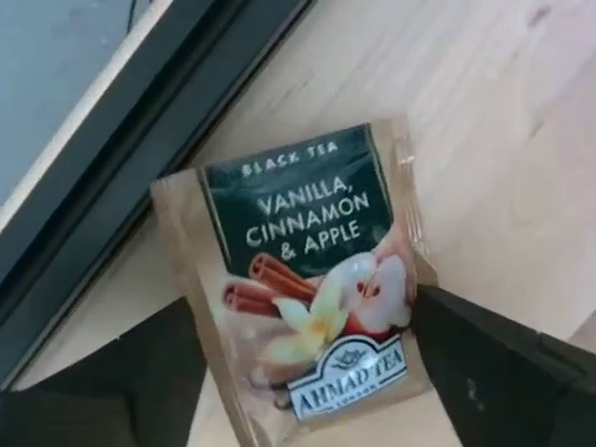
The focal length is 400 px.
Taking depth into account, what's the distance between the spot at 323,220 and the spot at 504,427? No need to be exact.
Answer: 5 cm
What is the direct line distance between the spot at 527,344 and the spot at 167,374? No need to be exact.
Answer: 6 cm
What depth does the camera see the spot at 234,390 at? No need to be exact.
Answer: 9 cm
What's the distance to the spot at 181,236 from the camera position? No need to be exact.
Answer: 8 cm
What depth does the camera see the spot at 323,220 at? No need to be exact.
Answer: 9 cm
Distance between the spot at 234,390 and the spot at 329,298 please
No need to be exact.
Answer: 3 cm
